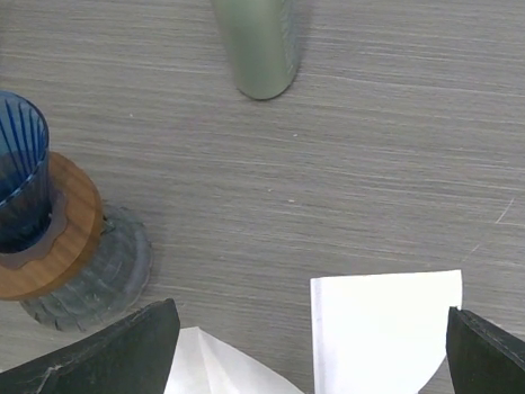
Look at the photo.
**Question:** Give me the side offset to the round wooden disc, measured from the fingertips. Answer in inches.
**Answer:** left: 7.4

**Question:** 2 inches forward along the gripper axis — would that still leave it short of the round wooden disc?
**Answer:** yes

